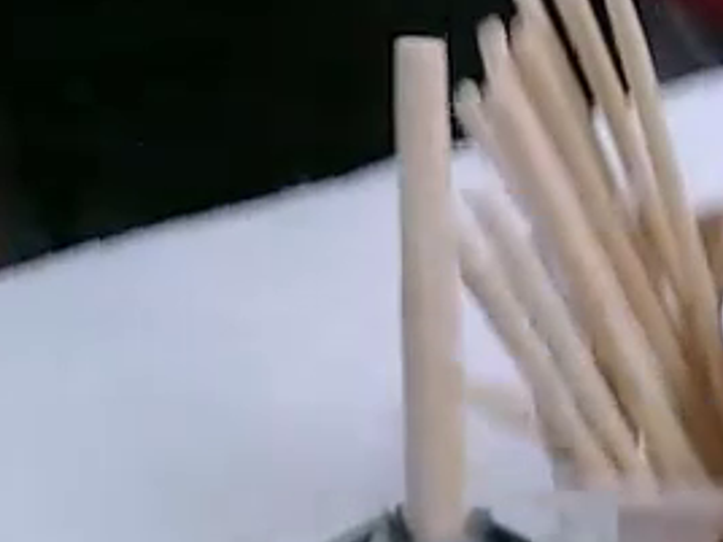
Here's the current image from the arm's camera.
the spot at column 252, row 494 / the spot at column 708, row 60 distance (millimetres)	1227
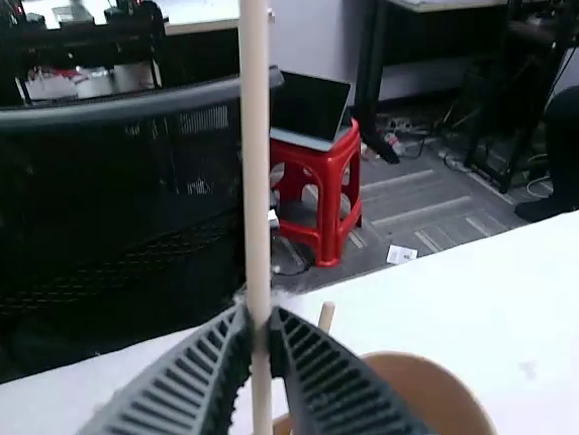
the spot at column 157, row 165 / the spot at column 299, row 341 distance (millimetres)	506
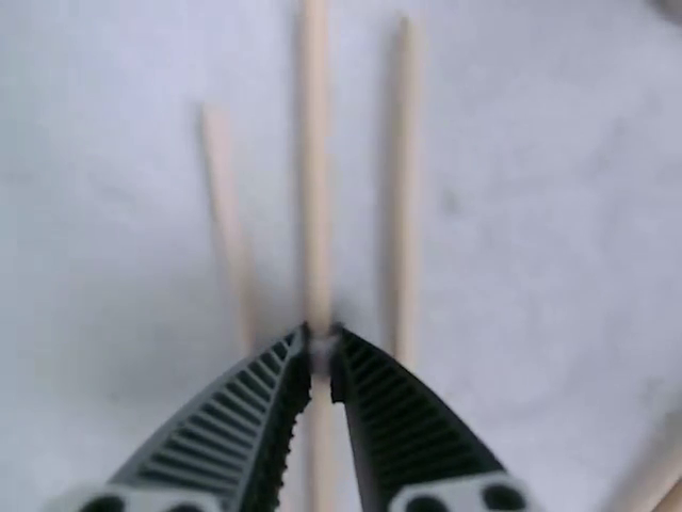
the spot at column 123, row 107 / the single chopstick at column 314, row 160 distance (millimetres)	49
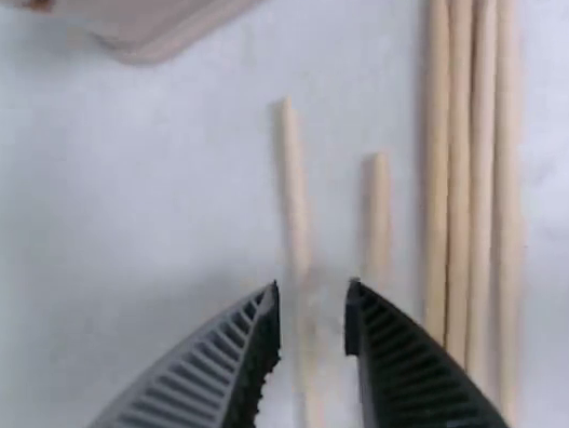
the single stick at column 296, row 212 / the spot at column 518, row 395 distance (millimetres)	91
